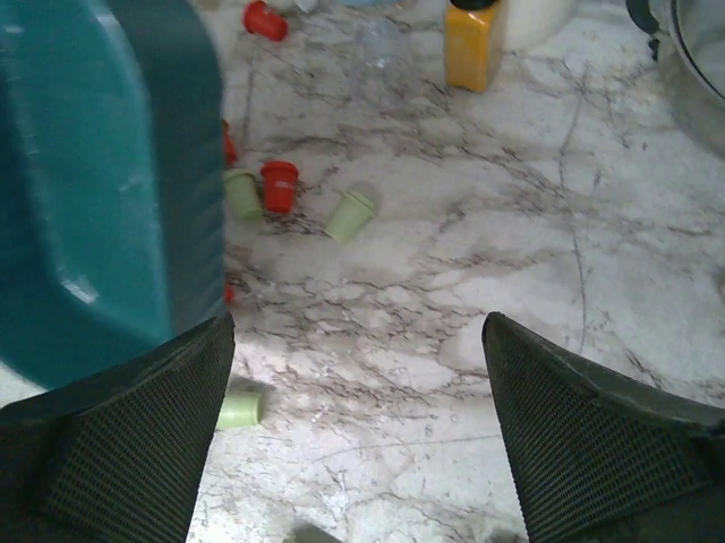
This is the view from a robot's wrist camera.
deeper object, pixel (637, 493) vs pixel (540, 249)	pixel (540, 249)
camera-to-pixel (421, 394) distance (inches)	14
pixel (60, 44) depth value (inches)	8
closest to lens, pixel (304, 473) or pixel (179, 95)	pixel (179, 95)
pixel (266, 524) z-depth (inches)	13
